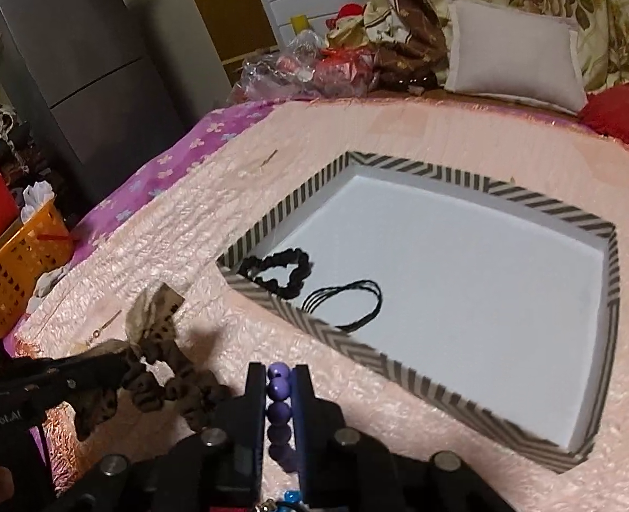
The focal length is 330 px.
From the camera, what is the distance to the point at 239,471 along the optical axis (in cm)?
6.2

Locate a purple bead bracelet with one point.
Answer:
[278, 405]

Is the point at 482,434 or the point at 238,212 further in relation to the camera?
the point at 238,212

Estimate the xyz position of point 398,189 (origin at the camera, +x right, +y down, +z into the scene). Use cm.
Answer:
(10.0, -7.9, 37.2)

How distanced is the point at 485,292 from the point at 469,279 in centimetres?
1.8

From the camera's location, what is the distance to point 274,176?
0.483 m

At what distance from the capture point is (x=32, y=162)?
2.943 ft

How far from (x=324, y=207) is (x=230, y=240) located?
4.70 inches

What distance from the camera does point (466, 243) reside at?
28.6cm

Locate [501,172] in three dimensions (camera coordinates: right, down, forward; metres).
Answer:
(0.247, -0.114, 0.368)

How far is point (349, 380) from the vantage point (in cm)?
21.7

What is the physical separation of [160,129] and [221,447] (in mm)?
1568

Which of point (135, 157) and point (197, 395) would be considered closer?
point (197, 395)

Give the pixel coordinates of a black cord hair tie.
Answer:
(346, 301)

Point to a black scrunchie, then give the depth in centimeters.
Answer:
(280, 272), 31.4 centimeters

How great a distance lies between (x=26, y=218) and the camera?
0.412m

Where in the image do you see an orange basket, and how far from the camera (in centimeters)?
(17, 267), 39.9 centimeters

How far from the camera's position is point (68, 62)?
82.9 cm

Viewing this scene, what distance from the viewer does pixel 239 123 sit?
73.6 centimetres

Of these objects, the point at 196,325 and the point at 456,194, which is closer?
the point at 196,325

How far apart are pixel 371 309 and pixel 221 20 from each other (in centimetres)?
146.9
